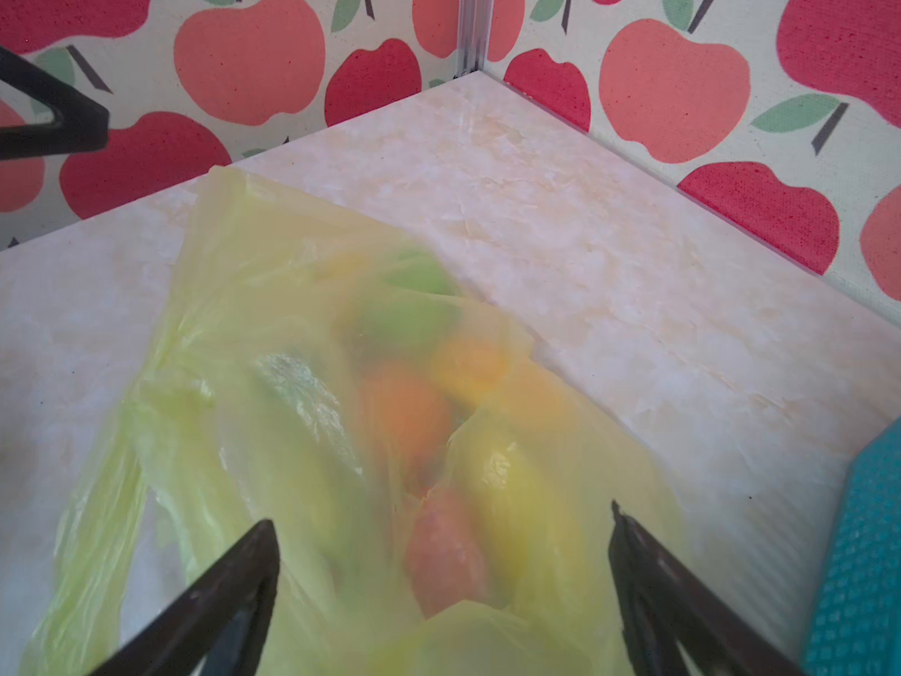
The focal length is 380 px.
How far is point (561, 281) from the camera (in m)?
0.39
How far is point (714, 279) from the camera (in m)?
0.40
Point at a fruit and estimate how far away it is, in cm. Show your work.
Location: (251, 52)
Edges: (178, 77), (325, 50)
Apparent span = √((325 − 178)² + (77 − 50)²) = 149 px
Real span ≈ 18.6 cm
Distance = focal length × real span / apparent span = 380 × 18.6 / 149 = 47.4 cm
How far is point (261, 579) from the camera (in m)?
0.09
